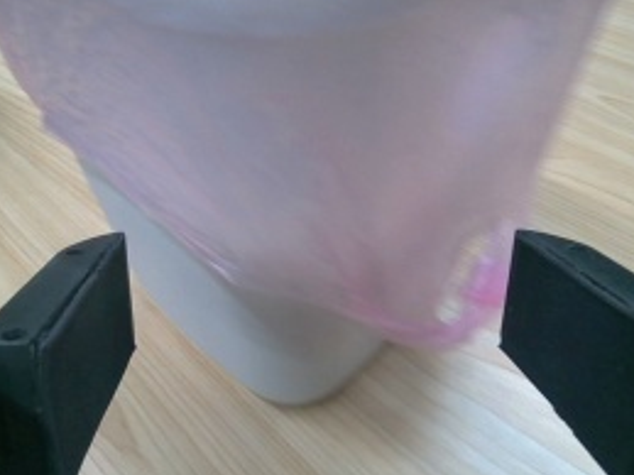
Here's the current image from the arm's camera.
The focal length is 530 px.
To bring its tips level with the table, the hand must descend 9.2 cm.
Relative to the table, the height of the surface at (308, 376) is 1.9 cm.
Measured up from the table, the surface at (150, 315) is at 0.0 cm.
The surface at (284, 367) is 2.5 cm above the table.
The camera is 18.4 cm above the table.
